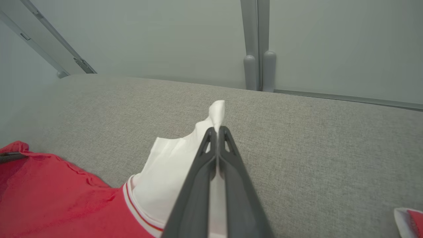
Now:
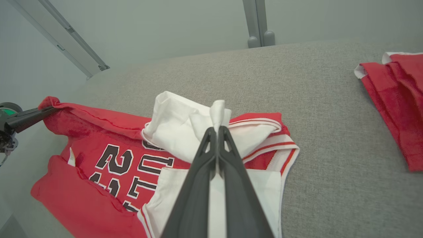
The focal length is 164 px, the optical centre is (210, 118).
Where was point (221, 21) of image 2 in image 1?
[214, 33]
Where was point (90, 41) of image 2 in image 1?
[61, 31]
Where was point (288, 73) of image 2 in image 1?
[291, 180]
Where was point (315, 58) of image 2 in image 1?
[334, 157]
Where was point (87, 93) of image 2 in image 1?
[36, 112]
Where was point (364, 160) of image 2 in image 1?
out of view
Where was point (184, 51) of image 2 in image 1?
[169, 58]
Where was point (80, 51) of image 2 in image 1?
[50, 41]
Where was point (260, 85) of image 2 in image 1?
hidden
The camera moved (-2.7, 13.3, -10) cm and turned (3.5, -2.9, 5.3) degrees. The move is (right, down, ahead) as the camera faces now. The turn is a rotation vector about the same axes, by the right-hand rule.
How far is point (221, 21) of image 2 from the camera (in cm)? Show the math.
Match in image 1: (214, 33)
Lens distortion: small
With the camera's turn undone = (214, 33) rotated by (-3.5, 2.9, -5.3) degrees = (215, 45)
Parallax in y = 45 - 21 = 24 px
Pixels from centre = 45 - 118 = -73 px
Depth = (focal length × move down - pixels from centre × move ahead) / parallax = (164 × 13.3 - (-73) × (-10)) / 24 = (2181.2 - 730) / 24 = 1451.2 / 24 = 60.5 cm
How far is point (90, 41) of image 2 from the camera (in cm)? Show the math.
Match in image 1: (61, 31)
Lens distortion: too large to triangulate
Depth by eye ≈ 92.4 cm
